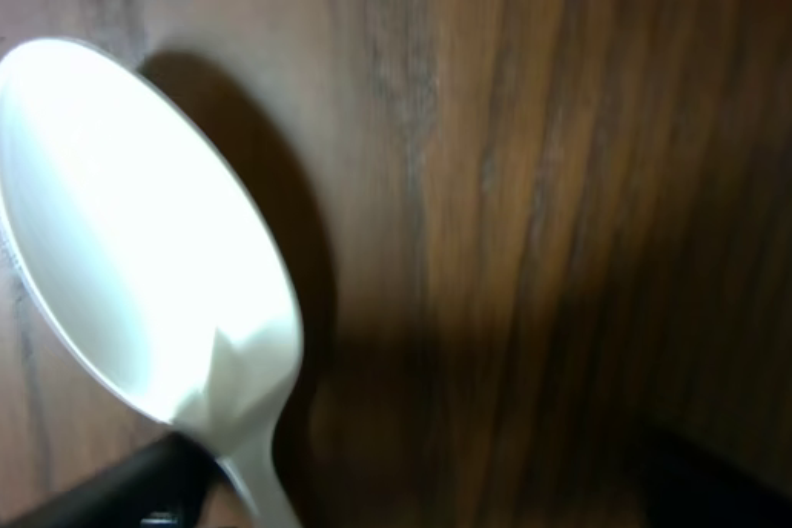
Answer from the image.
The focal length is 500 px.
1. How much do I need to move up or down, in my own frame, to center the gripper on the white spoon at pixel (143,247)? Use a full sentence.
Seen from the wrist camera, the white spoon sits off the gripper axis vertically, at 41 millimeters up.
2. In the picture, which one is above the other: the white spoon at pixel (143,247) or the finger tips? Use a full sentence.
The white spoon at pixel (143,247) appears above the finger tips in the picture.
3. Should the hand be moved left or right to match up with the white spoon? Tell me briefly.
Measured against the claw, the white spoon lies left.
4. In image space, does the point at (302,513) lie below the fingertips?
Yes.
